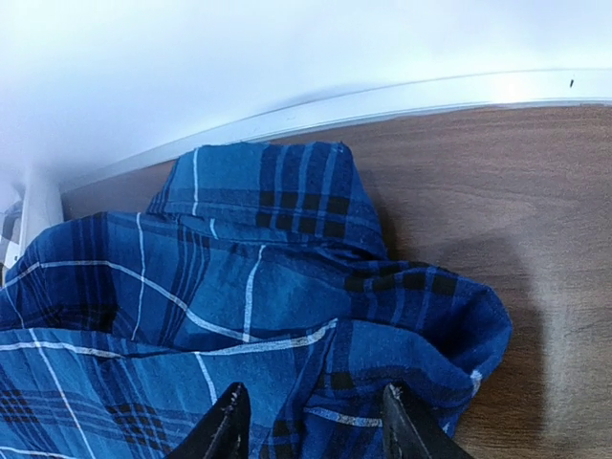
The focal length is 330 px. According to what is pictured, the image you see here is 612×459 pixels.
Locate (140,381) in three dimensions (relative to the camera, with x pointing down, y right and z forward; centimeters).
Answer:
(8.0, -8.9, 14.1)

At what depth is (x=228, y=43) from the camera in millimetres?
162

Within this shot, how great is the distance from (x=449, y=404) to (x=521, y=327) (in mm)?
46

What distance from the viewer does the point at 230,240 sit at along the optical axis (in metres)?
0.15

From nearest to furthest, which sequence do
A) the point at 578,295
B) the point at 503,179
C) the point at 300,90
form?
the point at 578,295, the point at 503,179, the point at 300,90

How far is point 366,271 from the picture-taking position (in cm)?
10.6

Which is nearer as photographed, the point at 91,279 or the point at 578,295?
the point at 578,295

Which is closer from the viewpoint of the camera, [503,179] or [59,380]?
[503,179]

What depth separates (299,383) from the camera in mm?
103

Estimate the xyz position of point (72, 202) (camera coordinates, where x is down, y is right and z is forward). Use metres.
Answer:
(-0.040, -0.374, 0.413)

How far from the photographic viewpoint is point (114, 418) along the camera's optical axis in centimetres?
14.0

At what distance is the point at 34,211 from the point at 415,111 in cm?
47.2

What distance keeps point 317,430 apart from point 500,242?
9.8 centimetres

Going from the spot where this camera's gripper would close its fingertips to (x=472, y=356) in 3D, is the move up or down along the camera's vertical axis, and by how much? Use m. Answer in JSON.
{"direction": "up", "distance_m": 0.018}

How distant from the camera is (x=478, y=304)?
3.32 inches

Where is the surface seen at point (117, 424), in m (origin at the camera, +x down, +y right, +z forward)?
(0.113, -0.111, 0.140)

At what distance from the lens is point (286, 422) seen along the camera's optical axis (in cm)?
10.1

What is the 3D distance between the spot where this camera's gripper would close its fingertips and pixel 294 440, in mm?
25

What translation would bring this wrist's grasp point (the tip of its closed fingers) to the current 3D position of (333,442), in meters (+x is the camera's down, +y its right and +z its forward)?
(0.020, 0.006, 0.004)

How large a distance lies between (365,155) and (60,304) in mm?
270

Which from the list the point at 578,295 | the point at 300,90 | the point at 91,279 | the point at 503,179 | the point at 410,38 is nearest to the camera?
the point at 578,295

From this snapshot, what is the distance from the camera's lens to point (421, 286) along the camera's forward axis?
0.307 feet

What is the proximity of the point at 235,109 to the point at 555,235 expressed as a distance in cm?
21.8

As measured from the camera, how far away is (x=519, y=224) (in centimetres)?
10.9

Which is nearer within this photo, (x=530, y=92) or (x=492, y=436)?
(x=492, y=436)

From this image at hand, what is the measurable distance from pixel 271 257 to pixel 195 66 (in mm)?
142

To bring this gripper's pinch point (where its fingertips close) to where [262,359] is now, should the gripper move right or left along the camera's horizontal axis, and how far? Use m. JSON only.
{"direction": "left", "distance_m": 0.020}
